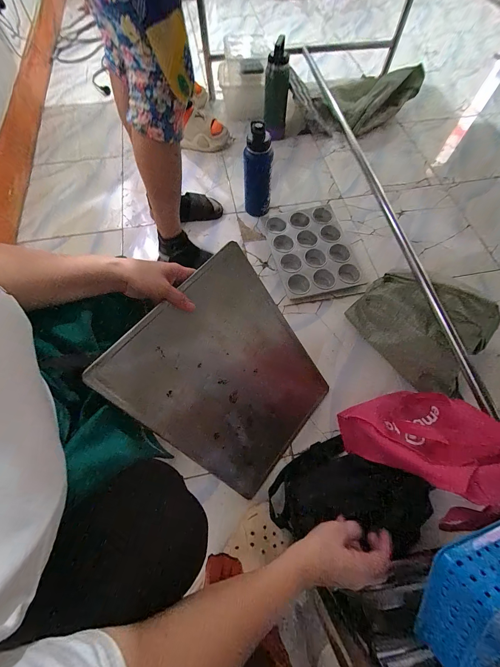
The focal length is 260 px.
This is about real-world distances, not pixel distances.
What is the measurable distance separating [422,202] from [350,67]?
3.172ft

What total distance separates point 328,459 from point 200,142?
3.965 feet

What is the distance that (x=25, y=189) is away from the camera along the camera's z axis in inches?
40.06

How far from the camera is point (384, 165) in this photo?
115.1cm

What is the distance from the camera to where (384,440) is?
47.1cm

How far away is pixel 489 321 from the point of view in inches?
22.62

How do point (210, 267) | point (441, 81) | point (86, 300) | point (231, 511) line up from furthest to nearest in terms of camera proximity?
1. point (441, 81)
2. point (231, 511)
3. point (210, 267)
4. point (86, 300)

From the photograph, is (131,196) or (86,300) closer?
(86,300)

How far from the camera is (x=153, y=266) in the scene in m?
0.386

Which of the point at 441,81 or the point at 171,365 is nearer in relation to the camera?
the point at 171,365

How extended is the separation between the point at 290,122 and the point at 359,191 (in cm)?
53.5

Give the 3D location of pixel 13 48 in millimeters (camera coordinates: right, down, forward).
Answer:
(-957, -1155, 1043)

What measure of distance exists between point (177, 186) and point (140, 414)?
1.598ft

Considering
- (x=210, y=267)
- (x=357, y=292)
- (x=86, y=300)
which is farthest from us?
(x=357, y=292)

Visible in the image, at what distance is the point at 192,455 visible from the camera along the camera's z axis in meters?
0.481

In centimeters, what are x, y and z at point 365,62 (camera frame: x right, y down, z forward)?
(58.3, -136.2, 129.6)

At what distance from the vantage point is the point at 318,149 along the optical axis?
1111mm

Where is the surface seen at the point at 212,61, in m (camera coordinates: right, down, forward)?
(-0.162, -1.182, 1.122)

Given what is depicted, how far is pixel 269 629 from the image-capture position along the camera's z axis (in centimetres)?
26.4

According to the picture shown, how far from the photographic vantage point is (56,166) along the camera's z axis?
1.065m

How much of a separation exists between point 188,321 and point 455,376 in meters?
0.613

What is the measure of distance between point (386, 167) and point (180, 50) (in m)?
1.068

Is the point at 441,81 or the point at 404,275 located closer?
the point at 404,275
